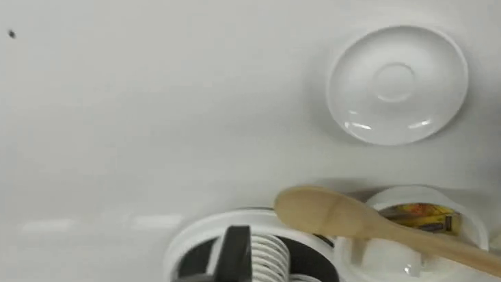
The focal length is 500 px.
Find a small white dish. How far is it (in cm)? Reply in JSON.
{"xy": [398, 81], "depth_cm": 43.8}
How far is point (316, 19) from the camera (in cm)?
41.1
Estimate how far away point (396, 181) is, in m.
0.518
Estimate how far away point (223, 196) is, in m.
0.545
